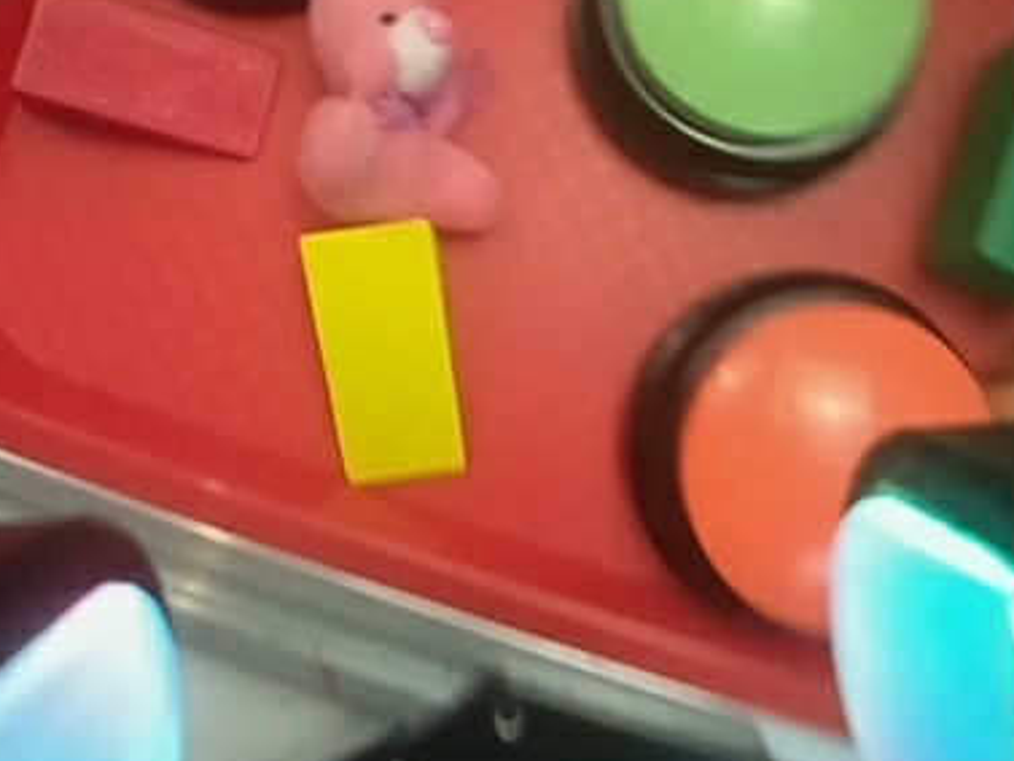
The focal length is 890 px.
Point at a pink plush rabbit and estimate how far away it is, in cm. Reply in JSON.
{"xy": [377, 159], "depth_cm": 19.1}
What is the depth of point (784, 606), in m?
0.19
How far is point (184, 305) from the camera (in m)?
0.22
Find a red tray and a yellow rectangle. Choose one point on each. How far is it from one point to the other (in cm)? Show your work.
Red tray: at (95, 289), depth ≈ 22.1 cm
Yellow rectangle: at (377, 294), depth ≈ 20.3 cm
Gap across the image ≈ 7.4 cm
Depth gap = 22.1 - 20.3 = 1.8 cm
Distance = sqrt(gap across the image^2 + depth gap^2) = sqrt(7.4^2 + 1.8^2) = 7.6 cm
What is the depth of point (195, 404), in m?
0.22
